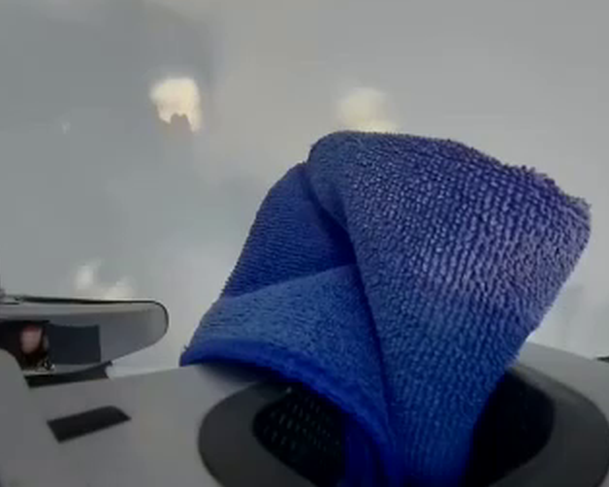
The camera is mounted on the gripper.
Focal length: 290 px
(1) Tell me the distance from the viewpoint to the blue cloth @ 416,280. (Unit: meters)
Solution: 0.072 m or so.
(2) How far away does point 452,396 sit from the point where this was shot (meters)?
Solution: It's 0.070 m away.
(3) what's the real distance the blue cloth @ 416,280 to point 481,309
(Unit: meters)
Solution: Just about 0.018 m.
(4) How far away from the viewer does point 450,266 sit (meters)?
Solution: Estimated at 0.067 m.
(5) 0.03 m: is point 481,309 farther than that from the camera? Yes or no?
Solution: yes
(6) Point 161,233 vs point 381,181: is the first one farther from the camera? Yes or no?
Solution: yes
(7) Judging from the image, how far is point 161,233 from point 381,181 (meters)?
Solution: About 0.772 m apart.
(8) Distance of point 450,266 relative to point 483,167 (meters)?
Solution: About 0.028 m.
